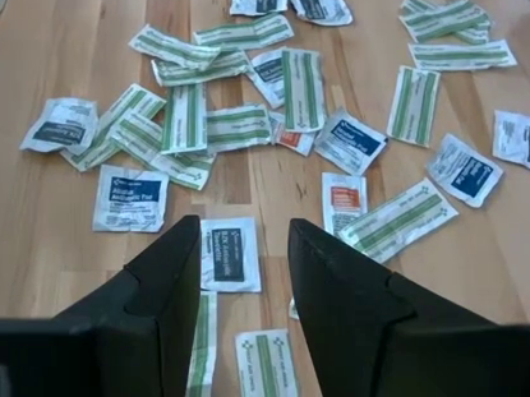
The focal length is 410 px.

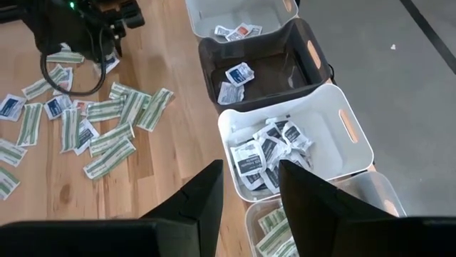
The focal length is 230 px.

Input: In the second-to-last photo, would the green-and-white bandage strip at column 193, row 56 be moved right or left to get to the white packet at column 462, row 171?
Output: right
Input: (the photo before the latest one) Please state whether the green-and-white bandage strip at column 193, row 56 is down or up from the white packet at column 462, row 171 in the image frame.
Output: up
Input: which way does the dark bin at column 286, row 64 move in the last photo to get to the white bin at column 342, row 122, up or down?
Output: down
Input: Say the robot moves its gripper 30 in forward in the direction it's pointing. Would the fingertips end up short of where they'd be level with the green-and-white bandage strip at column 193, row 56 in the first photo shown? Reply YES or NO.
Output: NO
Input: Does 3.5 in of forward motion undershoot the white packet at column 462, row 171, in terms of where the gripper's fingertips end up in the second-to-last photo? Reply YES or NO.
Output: YES
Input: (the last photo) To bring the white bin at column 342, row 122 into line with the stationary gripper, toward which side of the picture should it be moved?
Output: left
